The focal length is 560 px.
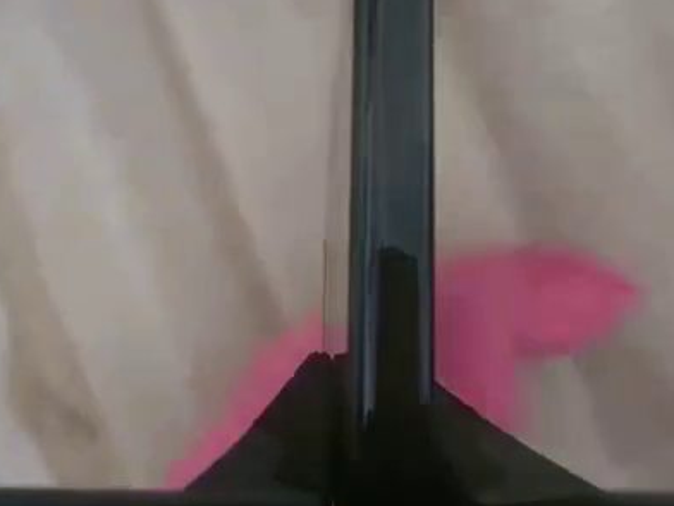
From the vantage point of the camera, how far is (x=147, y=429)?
8.24 inches

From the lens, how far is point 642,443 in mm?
194

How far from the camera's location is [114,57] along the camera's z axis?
0.210 meters

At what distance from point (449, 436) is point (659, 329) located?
156 mm

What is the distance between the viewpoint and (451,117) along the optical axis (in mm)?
199

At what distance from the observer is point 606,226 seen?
0.639 feet

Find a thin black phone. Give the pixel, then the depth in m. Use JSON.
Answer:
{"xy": [391, 188], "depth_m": 0.068}

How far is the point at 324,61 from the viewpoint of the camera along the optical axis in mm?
203

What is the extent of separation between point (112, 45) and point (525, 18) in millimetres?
150

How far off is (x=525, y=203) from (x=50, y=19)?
0.192 meters

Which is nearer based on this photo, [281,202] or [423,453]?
[423,453]

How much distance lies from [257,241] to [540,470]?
0.508ft

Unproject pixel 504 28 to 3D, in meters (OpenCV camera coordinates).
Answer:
(0.057, -0.076, 0.197)

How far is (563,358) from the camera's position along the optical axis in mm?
196

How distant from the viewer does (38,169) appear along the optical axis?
21.3cm

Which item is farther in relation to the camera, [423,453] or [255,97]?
[255,97]

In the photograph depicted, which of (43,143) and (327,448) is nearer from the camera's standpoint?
(327,448)

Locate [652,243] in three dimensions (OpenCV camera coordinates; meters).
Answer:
(0.105, -0.003, 0.194)
